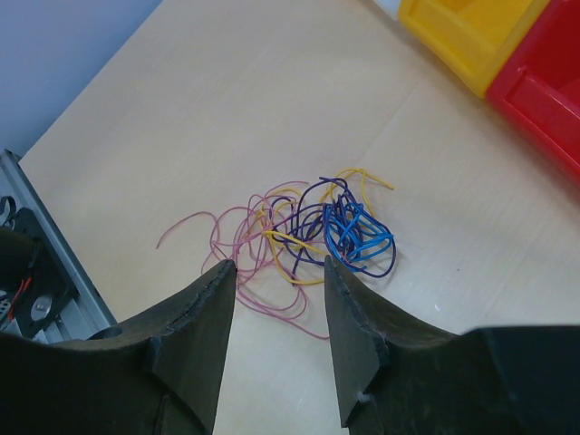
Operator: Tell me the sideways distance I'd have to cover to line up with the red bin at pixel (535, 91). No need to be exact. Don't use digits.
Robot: Right six inches.
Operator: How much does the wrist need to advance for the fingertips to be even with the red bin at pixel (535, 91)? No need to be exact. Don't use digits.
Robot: Four inches.
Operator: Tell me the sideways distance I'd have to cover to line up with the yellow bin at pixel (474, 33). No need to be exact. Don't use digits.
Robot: Right five inches.
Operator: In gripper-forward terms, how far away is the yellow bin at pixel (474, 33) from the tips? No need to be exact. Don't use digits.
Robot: Seven inches.
